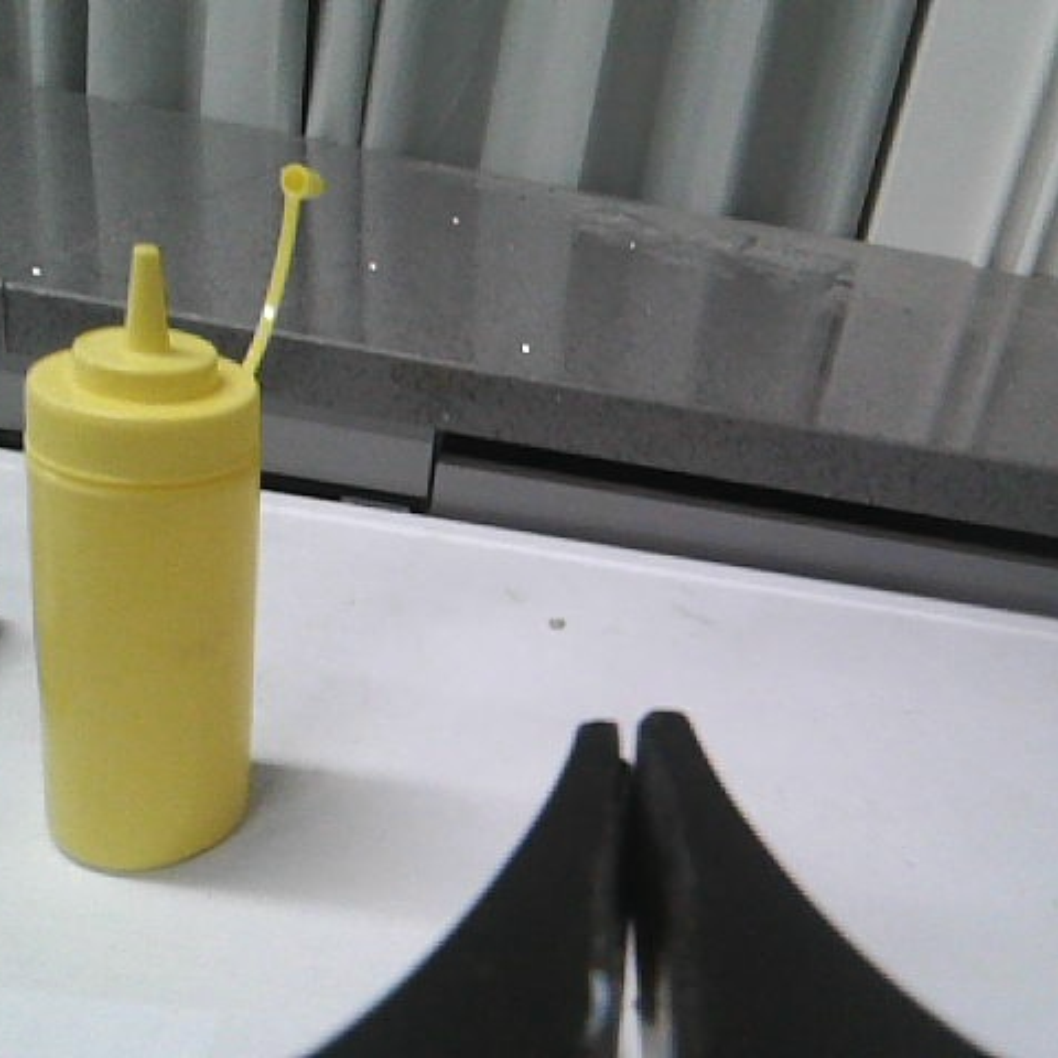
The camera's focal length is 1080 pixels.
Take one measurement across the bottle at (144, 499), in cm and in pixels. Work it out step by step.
Real size ≈ 18.7 cm
Edge pixels: (114, 870), (163, 279)
Size in the image = sqrt((163 - 114)^2 + (870 - 279)^2) = 593 px
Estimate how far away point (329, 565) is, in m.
0.548
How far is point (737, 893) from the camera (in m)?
0.079
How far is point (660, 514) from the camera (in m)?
0.617
